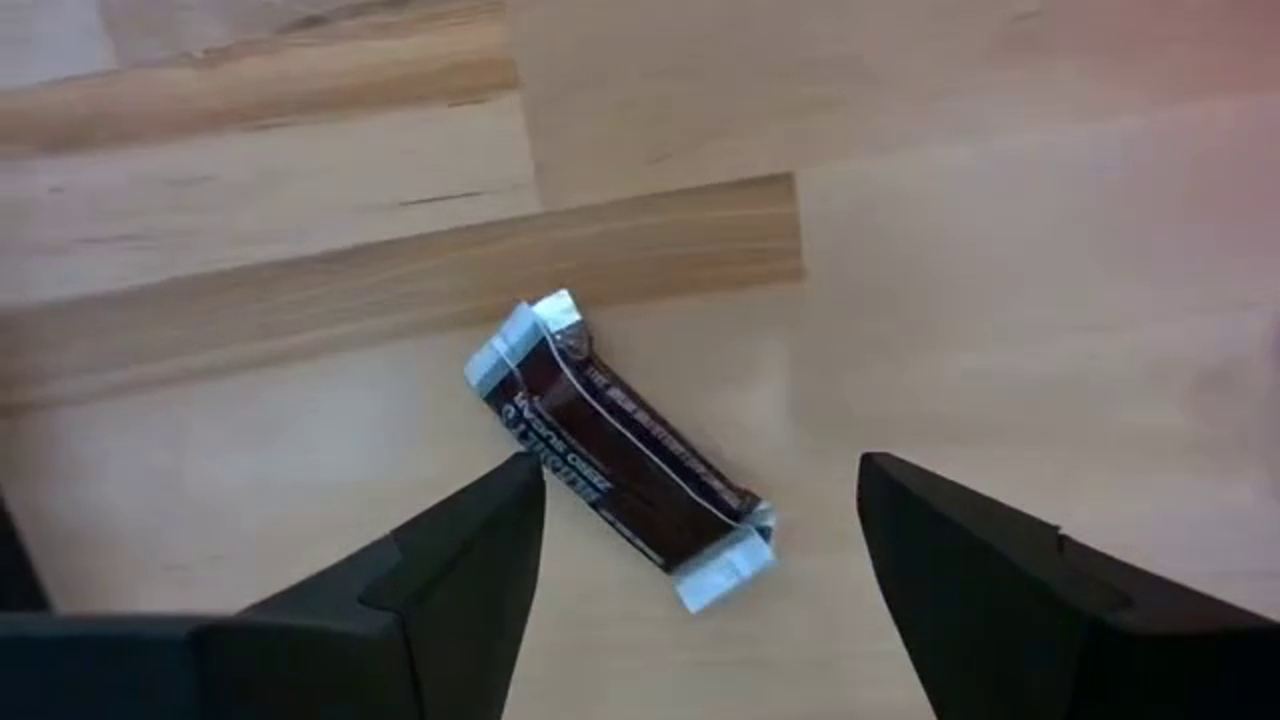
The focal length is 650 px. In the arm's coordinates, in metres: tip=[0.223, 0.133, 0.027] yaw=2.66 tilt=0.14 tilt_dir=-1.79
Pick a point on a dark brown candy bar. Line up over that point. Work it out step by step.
Dark brown candy bar: pixel (695, 521)
Spot straight below the gripper: (697, 416)
Gap right in the picture ≈ -0.001 m
Gap up in the picture ≈ -0.021 m
Picture right, in the arm's axes = (cos(yaw), sin(yaw)) = (cos(2.66), sin(2.66)) = (-0.886, 0.463)
Picture up, in the arm's axes = (-sin(yaw), cos(yaw)) = (-0.463, -0.886)
Move = gap right × picture right + gap up × picture up = -0.001 × (-0.886, 0.463) + (-0.021) × (-0.463, -0.886) = (0.011, 0.018) m
Goal = tip + move = (0.223, 0.133) + (0.011, 0.018) = (0.234, 0.151) m
Length of the move = √(0.011² + 0.018²) = 0.021 m
Lined up to begin with (within 0.02 m)? 0.021 ≥ 0.02, so no
